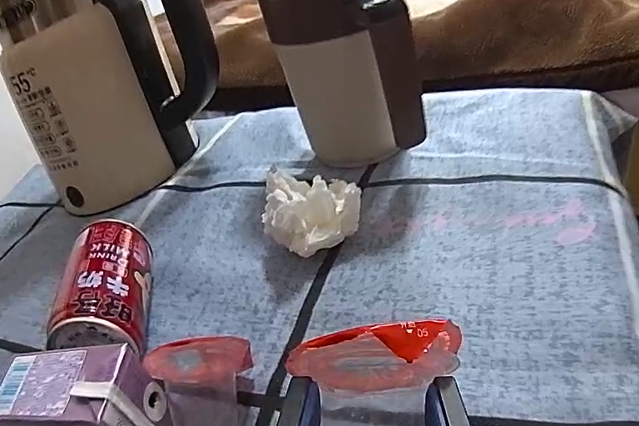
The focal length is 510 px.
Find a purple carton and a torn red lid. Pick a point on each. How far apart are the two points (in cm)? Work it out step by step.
Purple carton: pixel (81, 416), depth ≈ 15.6 cm
Torn red lid: pixel (376, 354), depth ≈ 11.9 cm
Difference across the image ≈ 10.8 cm
Depth difference = 15.6 - 11.9 = 3.7 cm
Total distance = √(difference across the image² + depth difference²) = √(10.8² + 3.7²) = 11.4 cm
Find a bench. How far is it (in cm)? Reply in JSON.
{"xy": [497, 274], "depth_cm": 23.9}
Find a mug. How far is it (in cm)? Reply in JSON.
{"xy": [347, 66], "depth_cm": 29.5}
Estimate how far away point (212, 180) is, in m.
0.368
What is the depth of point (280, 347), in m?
0.232
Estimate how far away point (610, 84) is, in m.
0.560
